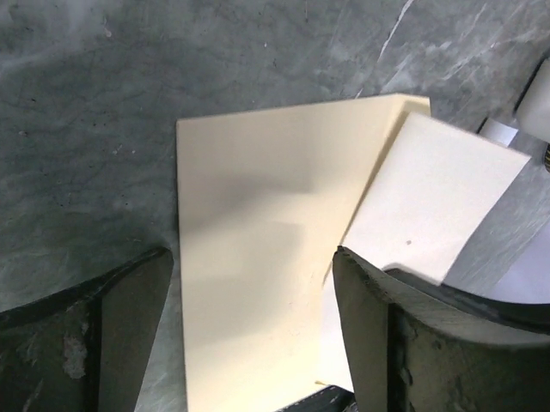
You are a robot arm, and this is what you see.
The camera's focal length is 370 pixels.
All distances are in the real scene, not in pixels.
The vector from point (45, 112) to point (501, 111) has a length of 276 millimeters.
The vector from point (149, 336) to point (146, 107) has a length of 76 millimeters.
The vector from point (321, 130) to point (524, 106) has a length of 188 millimeters.
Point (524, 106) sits 264 millimeters from the camera.
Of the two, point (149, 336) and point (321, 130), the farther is point (321, 130).
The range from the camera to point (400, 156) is 193 millimeters.
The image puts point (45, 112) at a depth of 96 millimeters.
